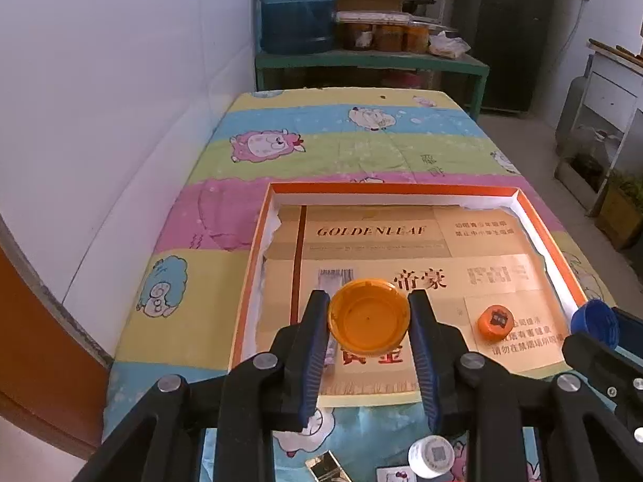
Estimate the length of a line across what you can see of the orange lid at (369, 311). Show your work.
Real size ≈ 2.9 cm
Edge pixels: (369, 278), (369, 357)
Size in the image = 357 − 278 = 79 px
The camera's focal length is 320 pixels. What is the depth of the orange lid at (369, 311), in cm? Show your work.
Distance = focal length × real size / size in the image = 320 × 2.9 / 79 = 11.7 cm
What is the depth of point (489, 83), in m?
1.973
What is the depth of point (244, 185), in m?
0.385
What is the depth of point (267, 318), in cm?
24.6
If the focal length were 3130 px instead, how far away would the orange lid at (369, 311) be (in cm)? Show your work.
Distance = focal length × real size / size in the image = 3130 × 2.9 / 79 = 114.9 cm
